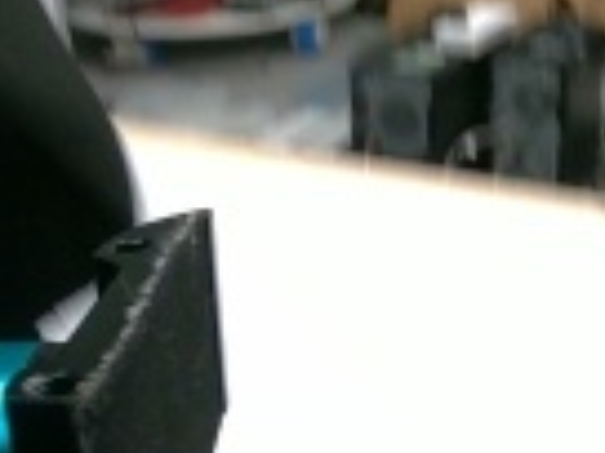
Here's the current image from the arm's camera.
Which one is more distant from the lens: the surface at <309, 179> or the surface at <482, 126>? Answer in a sentence.
Answer: It would be the surface at <482, 126>.
Which one is more distant from the lens: the surface at <478, 82> or the surface at <184, 157>? Answer in a sentence.
Answer: It would be the surface at <478, 82>.
Which one is more distant from the lens: the surface at <562, 379> or the surface at <206, 179>? Answer in a sentence.
Answer: It would be the surface at <206, 179>.
Quick check: how far is the surface at <184, 157> from the surface at <478, 82>? Answer in a sentence.
Answer: The distance is about 134.2 cm.
